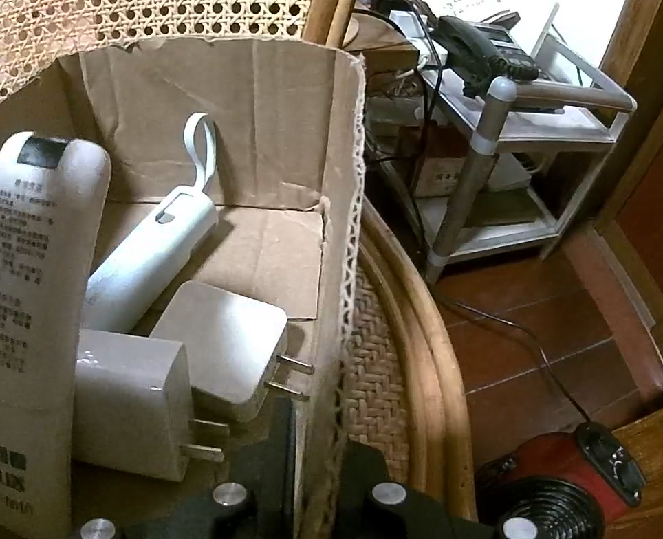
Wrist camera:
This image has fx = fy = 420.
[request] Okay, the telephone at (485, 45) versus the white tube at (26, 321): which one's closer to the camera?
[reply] the white tube
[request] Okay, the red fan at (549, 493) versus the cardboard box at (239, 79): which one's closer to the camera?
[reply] the cardboard box
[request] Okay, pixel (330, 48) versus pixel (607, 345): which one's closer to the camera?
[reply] pixel (330, 48)
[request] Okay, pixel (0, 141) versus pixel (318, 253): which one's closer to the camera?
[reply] pixel (0, 141)
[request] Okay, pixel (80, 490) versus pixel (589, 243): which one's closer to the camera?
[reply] pixel (80, 490)
